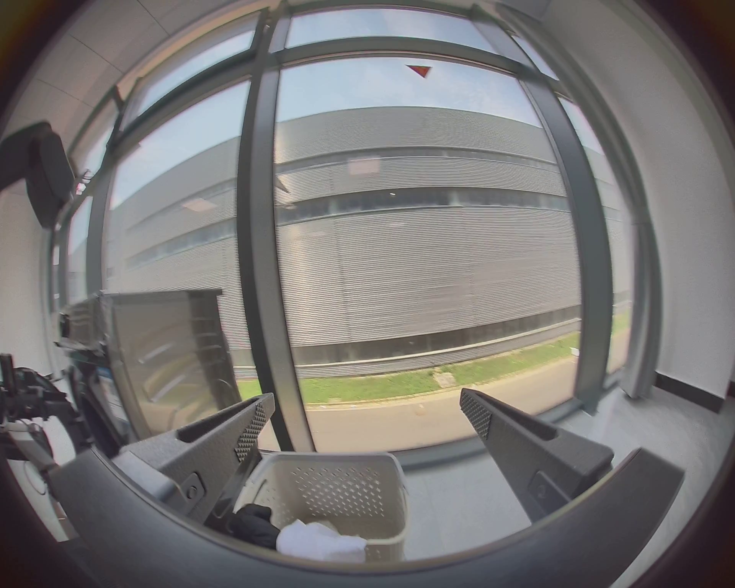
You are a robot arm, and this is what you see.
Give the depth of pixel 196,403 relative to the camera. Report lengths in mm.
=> 370 mm
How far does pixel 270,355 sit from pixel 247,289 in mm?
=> 222 mm
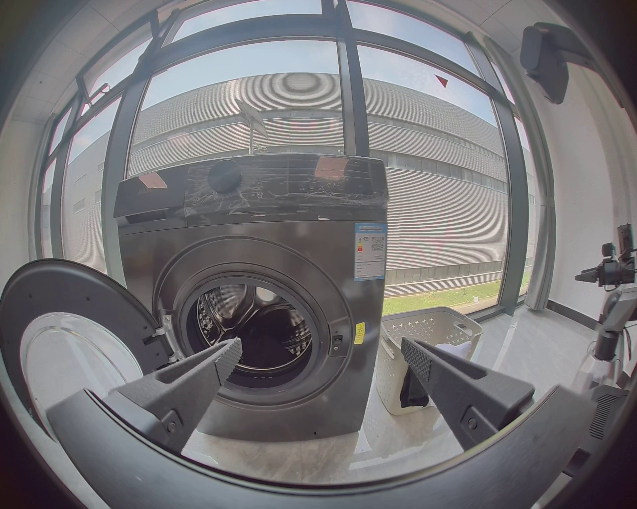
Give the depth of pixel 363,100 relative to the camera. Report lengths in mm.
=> 628 mm
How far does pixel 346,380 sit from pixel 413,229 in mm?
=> 834 mm
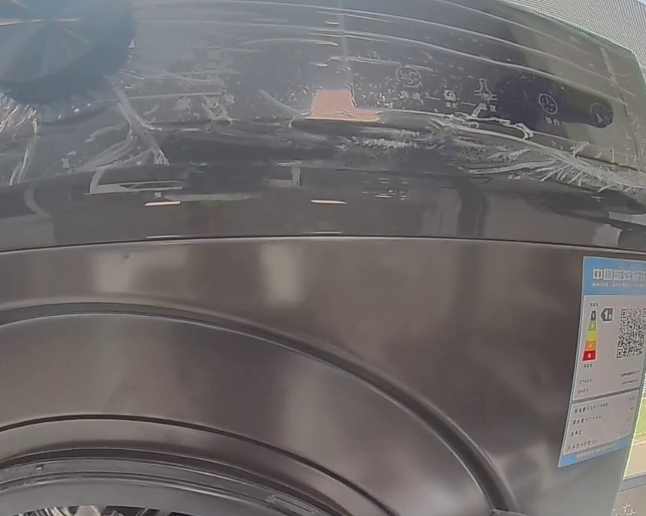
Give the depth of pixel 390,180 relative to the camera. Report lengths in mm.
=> 133 mm
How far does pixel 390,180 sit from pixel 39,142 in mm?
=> 119 mm
